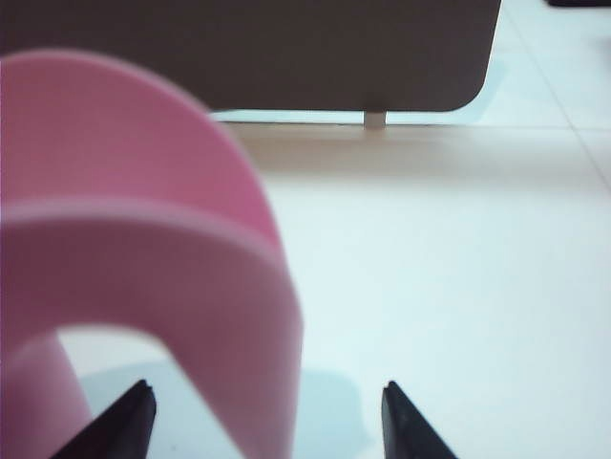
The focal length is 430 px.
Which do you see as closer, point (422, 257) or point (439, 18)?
point (422, 257)

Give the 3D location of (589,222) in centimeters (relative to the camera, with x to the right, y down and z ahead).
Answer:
(21.9, -0.5, 34.3)

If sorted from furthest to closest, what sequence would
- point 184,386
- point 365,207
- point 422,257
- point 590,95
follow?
point 590,95
point 365,207
point 422,257
point 184,386

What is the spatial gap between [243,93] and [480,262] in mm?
294

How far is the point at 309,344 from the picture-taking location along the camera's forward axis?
27.5 centimetres

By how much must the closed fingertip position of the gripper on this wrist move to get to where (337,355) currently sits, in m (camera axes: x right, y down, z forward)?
(0.025, 0.041, 0.172)

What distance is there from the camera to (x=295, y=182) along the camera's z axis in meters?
0.408

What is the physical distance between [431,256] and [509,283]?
0.180ft

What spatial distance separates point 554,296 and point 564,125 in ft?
0.801

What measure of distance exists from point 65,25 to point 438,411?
47.6 centimetres

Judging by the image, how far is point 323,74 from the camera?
0.434 metres

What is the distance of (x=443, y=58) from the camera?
1.340 feet

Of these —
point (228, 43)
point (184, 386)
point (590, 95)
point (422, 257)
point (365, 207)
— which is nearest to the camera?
point (184, 386)

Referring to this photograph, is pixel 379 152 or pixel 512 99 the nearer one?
pixel 379 152

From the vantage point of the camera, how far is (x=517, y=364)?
0.842ft

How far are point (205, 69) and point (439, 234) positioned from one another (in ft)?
0.945

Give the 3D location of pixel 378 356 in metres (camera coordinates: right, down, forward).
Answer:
(0.041, 0.078, 0.266)

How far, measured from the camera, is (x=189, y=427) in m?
0.240

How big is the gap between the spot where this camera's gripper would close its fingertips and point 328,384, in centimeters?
16.8

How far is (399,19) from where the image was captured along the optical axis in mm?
389

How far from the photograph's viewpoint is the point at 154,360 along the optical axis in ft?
0.896

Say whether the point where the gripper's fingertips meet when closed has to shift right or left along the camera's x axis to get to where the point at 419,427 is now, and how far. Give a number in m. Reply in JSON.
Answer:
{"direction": "right", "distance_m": 0.029}

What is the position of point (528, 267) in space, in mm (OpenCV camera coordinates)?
(155, 28, 312)

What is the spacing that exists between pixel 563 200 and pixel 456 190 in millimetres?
86

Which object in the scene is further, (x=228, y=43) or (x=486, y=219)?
(x=228, y=43)

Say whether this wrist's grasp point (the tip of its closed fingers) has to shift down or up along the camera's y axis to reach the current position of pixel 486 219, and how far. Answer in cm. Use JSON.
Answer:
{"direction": "up", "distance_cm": 4.4}

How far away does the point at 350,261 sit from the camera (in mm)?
326
